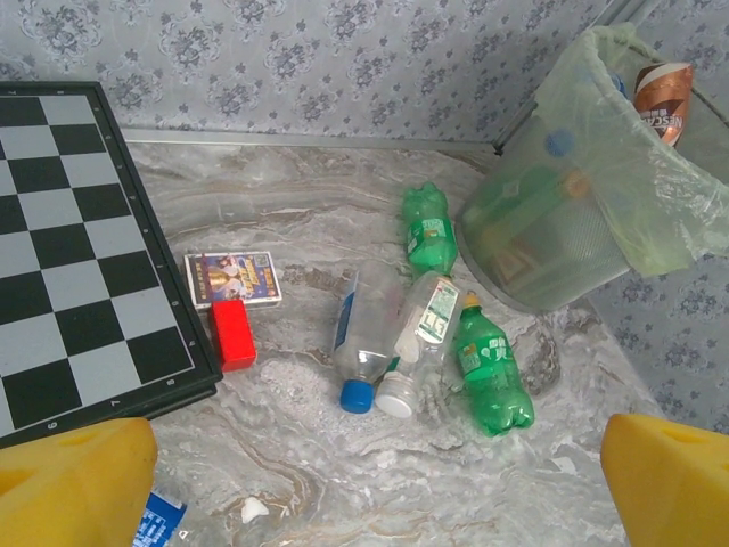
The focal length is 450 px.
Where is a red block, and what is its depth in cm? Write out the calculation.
Location: (231, 327)
Edge pixels: (227, 301), (240, 369)
Size in the image = sqrt((240 - 227)^2 + (369 - 301)^2) = 69 px
True size: about 6.4 cm
Distance = focal length * true size / size in the image = 450 * 6.4 / 69 = 41.7 cm
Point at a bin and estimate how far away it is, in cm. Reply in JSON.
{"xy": [588, 199], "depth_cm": 46.6}
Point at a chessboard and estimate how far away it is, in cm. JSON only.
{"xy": [105, 341], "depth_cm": 34.6}
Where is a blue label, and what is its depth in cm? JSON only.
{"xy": [161, 519], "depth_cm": 29.0}
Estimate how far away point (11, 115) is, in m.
0.414
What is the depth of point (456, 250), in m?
0.563
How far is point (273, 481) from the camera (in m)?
0.382
